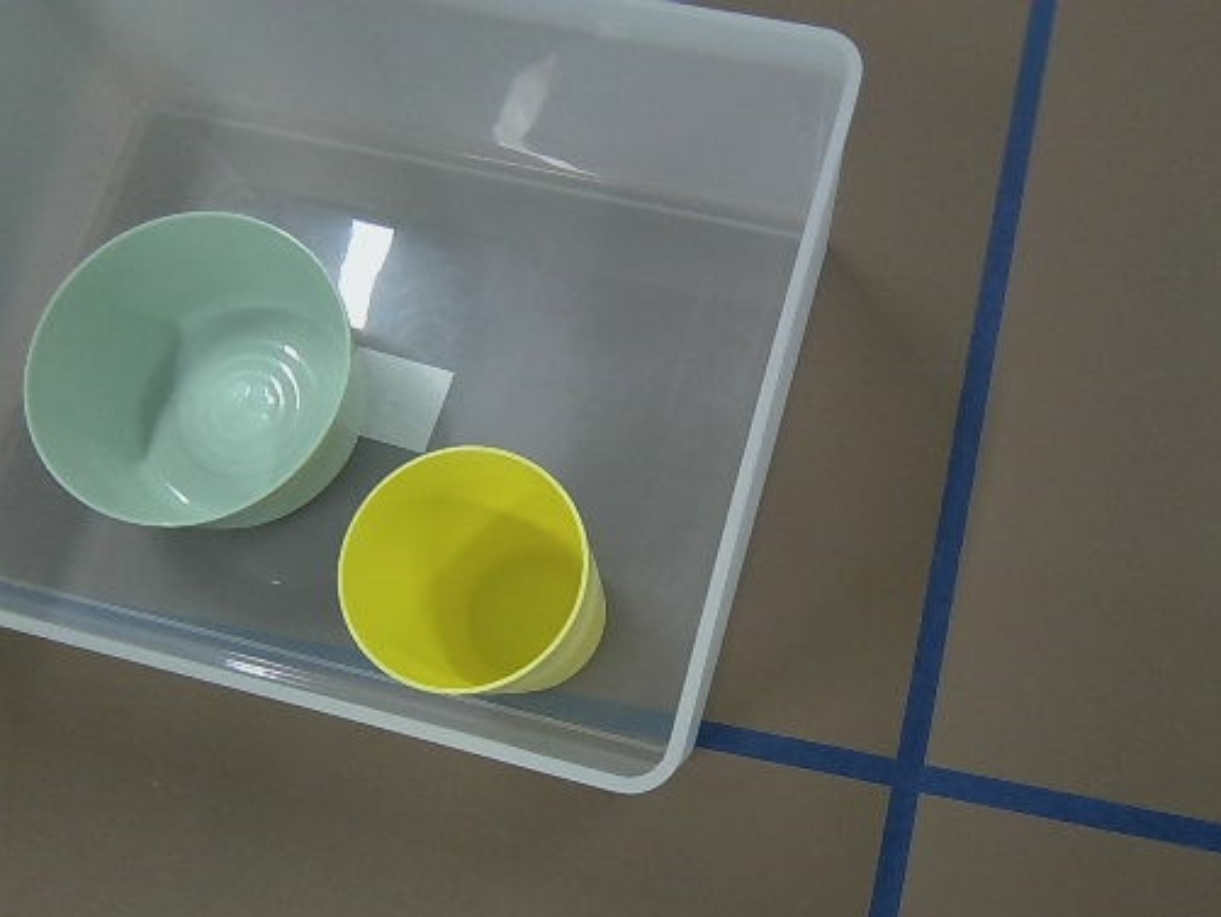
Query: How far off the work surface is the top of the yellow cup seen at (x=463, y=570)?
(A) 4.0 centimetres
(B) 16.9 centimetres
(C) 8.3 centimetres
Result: C
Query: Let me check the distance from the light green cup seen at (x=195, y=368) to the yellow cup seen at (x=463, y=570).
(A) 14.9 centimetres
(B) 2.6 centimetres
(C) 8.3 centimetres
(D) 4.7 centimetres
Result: A
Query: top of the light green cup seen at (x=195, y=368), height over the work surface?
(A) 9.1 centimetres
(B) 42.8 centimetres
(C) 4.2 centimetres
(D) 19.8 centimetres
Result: C
